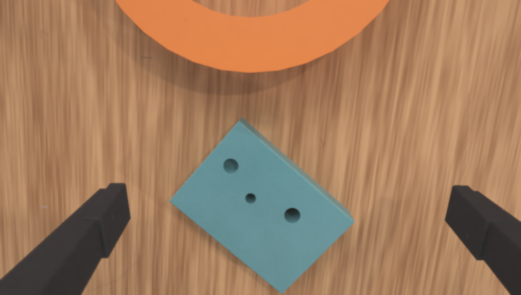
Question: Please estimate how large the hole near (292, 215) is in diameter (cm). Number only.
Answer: 0.6

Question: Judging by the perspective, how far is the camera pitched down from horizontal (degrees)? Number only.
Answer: 78

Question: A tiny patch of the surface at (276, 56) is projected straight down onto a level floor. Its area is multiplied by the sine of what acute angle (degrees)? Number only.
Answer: 90

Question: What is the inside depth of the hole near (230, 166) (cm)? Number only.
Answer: 0.5

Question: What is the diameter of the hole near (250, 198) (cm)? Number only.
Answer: 0.4

